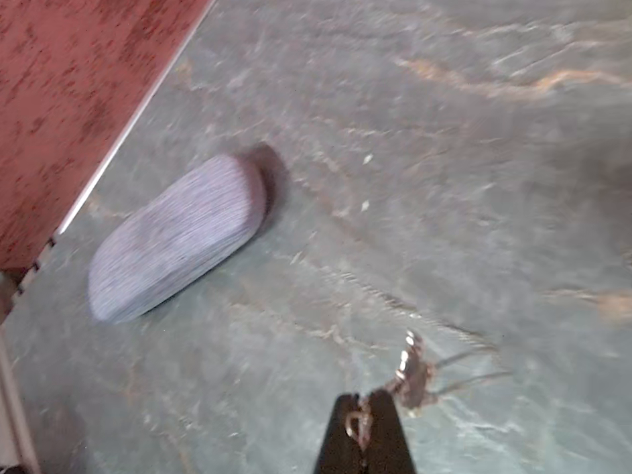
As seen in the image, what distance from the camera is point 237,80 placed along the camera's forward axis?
36.8 cm

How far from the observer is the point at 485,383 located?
8.95 inches

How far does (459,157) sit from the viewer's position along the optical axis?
0.828 feet

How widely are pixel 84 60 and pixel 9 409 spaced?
1.002 ft

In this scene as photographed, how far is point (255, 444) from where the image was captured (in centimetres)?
29.6

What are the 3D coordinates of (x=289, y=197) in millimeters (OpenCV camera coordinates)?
(-18, -27, 316)

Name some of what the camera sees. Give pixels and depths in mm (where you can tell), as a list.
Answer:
- necklace [411,374]
- table [555,122]: 225 mm

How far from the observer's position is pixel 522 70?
9.42 inches

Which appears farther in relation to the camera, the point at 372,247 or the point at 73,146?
the point at 73,146

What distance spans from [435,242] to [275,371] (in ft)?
0.410

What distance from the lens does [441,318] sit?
24.4 centimetres

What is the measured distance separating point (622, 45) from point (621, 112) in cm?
3.5

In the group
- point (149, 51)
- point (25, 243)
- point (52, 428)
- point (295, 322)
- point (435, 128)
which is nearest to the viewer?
point (435, 128)

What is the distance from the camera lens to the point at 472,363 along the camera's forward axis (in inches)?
9.13

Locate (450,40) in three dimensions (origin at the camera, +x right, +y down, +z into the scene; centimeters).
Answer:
(8.6, -11.6, 26.7)

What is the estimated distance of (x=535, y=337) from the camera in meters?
0.218

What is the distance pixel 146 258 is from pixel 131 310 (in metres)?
0.044

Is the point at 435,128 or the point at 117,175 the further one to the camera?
the point at 117,175
